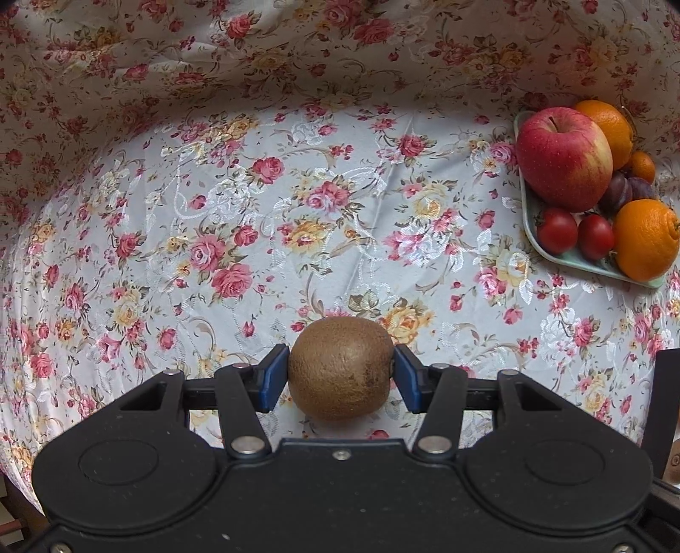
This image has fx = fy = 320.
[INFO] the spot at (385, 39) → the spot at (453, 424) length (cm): 25.2
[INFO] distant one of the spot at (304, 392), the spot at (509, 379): spot at (304, 392)
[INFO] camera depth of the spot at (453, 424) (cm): 6.8
